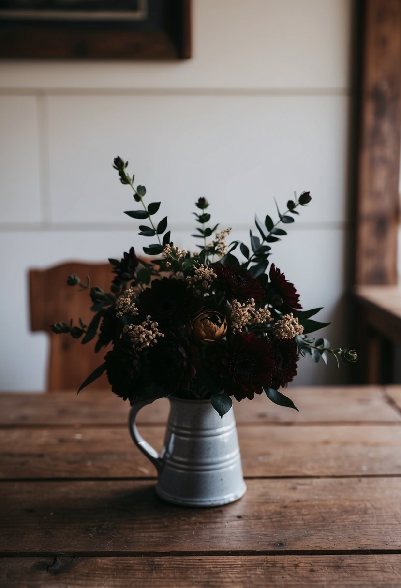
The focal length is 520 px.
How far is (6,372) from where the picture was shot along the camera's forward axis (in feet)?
7.00

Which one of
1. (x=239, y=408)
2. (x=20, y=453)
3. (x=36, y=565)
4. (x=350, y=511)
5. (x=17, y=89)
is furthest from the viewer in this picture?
(x=17, y=89)

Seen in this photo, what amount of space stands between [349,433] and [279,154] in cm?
134

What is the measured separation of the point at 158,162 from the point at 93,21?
56 cm

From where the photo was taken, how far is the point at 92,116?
6.62ft

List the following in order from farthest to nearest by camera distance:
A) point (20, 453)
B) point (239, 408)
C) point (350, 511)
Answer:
point (239, 408)
point (20, 453)
point (350, 511)

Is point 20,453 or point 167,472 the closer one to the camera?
point 167,472

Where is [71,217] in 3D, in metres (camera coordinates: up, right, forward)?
(0.30, -0.51, 2.06)

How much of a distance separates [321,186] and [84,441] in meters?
1.49

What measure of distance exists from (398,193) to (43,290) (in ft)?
4.72

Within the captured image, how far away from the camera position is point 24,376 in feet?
7.04

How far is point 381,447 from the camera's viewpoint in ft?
3.12

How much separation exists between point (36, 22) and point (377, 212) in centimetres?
149

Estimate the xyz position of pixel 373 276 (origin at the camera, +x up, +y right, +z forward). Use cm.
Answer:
(7, 71, 212)

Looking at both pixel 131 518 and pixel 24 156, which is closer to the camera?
pixel 131 518

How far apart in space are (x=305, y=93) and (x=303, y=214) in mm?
472

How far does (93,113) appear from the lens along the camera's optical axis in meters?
2.02

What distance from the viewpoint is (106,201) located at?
2.05 m

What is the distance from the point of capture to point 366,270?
6.95 feet

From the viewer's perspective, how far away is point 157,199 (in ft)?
6.82

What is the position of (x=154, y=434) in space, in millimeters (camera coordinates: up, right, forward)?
(-277, -90, 1021)

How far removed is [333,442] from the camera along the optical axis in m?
0.98

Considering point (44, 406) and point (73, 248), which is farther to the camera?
point (73, 248)
